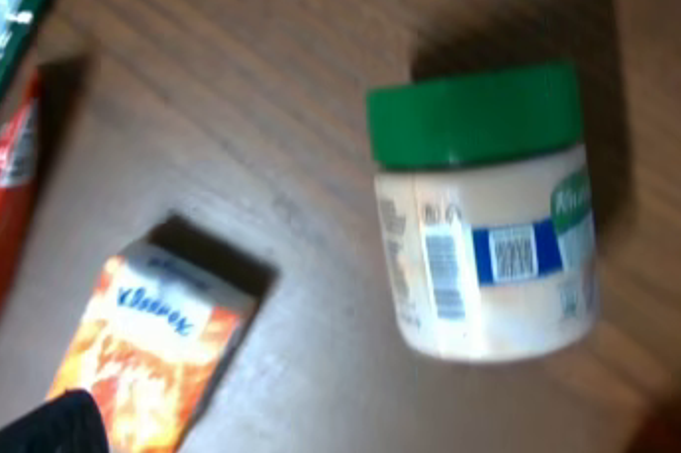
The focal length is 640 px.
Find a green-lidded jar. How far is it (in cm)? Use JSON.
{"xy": [478, 133], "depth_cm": 17.8}
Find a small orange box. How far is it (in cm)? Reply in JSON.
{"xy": [165, 315], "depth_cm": 23.0}
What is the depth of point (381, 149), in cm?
19.5
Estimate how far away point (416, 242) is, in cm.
18.8
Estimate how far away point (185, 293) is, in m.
0.23
